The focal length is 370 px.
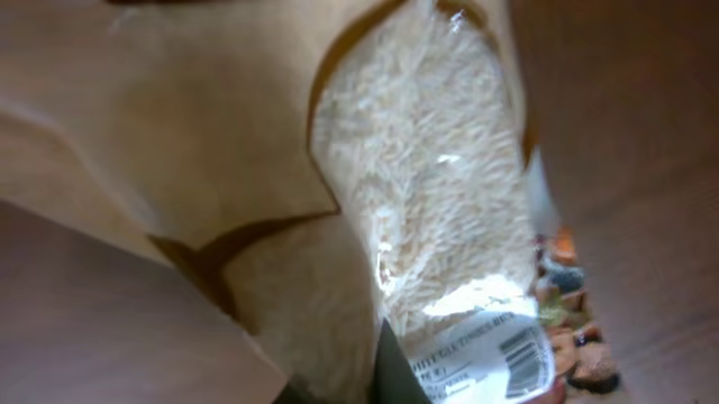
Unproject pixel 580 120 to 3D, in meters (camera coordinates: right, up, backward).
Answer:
(0.078, 0.028, -0.127)

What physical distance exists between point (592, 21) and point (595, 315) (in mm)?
112

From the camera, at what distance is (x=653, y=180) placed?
0.135 meters

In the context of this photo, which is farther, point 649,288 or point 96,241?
point 649,288

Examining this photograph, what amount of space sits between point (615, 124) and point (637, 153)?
0.050 ft

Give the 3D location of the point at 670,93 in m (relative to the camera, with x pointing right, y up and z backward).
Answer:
(0.111, 0.038, -0.128)

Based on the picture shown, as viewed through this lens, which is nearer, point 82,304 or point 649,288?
point 82,304

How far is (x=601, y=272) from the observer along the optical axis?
5.62 inches

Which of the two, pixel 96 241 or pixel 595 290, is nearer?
pixel 96 241

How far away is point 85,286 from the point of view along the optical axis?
0.124 metres

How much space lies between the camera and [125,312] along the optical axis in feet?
0.420

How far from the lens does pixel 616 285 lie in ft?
0.475

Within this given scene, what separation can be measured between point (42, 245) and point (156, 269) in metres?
0.037

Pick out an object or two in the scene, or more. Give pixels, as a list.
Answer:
- clear window (427, 192)

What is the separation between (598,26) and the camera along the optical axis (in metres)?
0.120

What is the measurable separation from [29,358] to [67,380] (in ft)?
0.049

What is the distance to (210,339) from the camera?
0.134 meters

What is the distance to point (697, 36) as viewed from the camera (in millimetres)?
124
